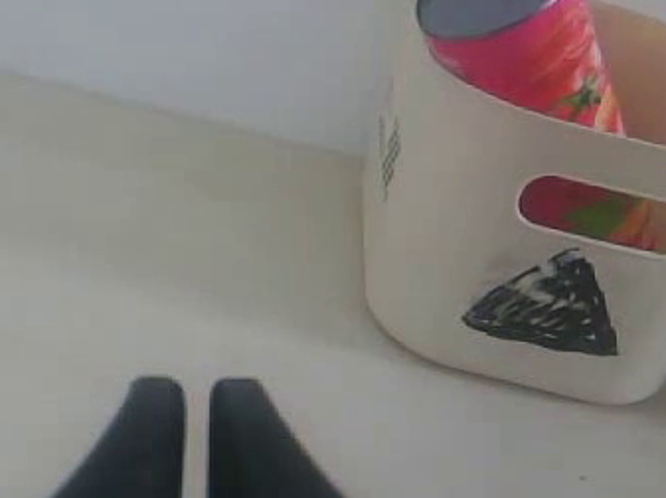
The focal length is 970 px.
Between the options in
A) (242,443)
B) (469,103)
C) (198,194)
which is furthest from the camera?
(198,194)

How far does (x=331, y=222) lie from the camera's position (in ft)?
1.928

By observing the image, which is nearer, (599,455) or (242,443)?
(242,443)

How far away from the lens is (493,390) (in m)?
0.482

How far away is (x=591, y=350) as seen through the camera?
46.4 cm

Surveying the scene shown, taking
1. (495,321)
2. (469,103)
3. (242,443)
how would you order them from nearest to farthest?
(242,443)
(469,103)
(495,321)

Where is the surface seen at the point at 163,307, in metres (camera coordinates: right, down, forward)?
(-0.083, 0.029, 0.469)

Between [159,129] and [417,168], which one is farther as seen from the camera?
[159,129]

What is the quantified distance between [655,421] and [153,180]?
0.298 metres

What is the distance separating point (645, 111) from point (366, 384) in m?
0.237

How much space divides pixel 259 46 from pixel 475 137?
0.876ft

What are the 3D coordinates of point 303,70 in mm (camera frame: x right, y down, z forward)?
(-19, -117, 637)

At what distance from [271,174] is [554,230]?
9.89 inches

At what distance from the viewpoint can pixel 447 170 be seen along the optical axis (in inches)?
16.33

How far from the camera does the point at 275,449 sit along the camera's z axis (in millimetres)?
96

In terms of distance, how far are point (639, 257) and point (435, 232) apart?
0.081 metres

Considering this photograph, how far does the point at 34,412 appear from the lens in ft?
1.259

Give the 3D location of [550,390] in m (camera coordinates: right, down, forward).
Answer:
(0.103, 0.067, 0.487)

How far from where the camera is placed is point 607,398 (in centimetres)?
49.1

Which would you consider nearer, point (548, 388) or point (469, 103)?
point (469, 103)

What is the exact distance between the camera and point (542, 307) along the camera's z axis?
0.444 m

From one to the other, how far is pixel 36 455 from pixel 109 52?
342 millimetres

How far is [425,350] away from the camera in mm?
476
